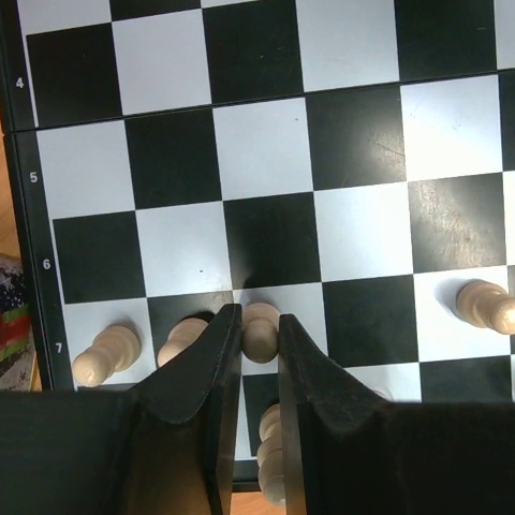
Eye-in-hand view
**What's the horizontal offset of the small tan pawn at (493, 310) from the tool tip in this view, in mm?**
Right: 70 mm.

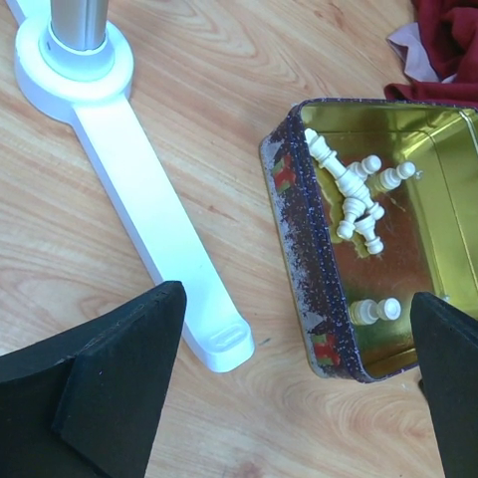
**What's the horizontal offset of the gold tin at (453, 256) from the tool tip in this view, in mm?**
Right: 125 mm.

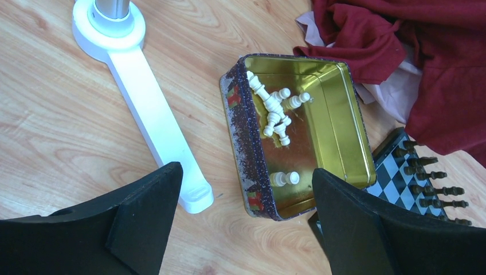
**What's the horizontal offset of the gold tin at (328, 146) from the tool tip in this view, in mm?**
Right: 112 mm.

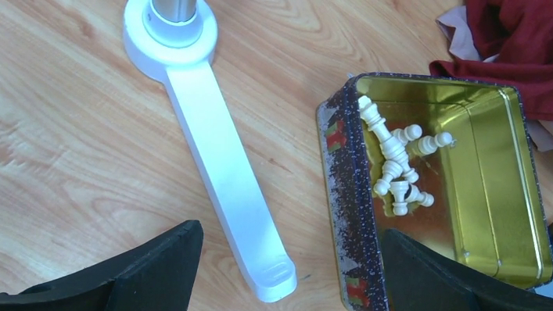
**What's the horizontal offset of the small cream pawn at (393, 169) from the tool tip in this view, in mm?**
Right: 79 mm.

